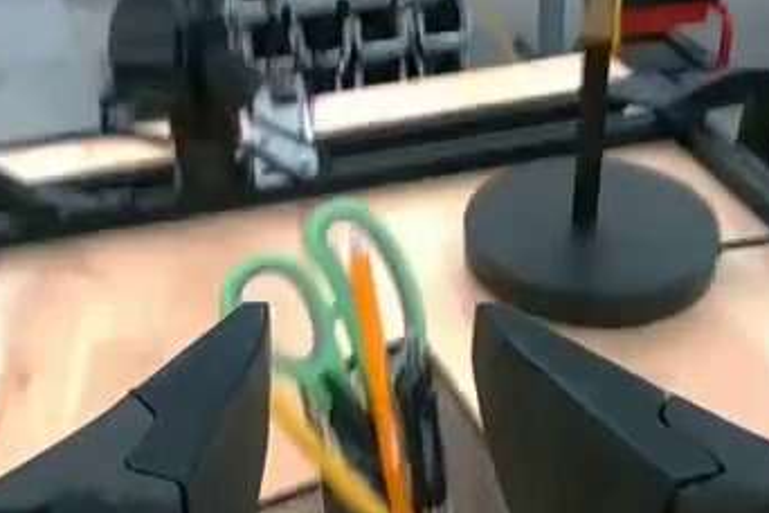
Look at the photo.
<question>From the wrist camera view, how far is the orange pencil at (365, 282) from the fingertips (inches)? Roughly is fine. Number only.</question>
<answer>6</answer>
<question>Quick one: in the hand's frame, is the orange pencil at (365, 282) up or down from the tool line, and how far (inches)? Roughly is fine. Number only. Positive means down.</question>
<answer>2</answer>
